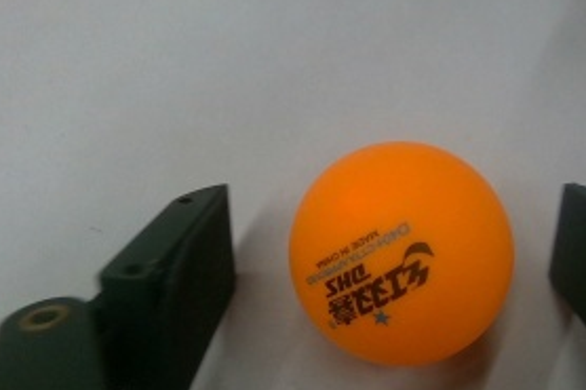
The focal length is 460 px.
gripper aperture needed for the orange ball near (401, 251)? (in inches) Answer: 1.4 inches
Report the depth value at the orange ball near (401, 251). (in inches) Answer: 2.5 inches
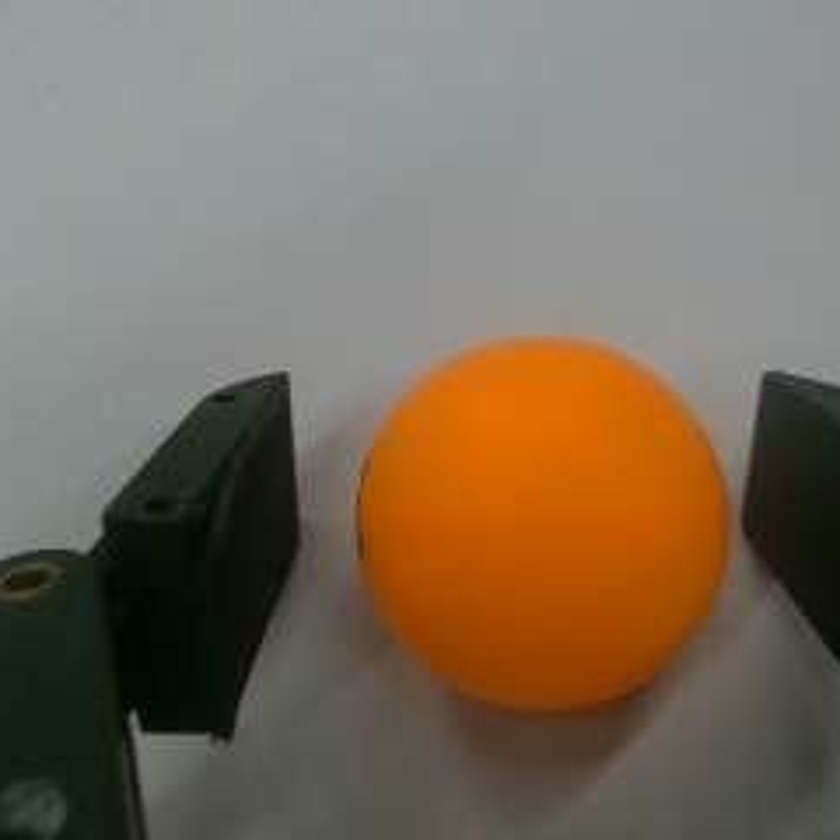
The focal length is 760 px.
gripper aperture needed for the ball near (544, 519)? (in inches) Answer: 1.5 inches
Report the depth value at the ball near (544, 519). (in inches) Answer: 2.8 inches
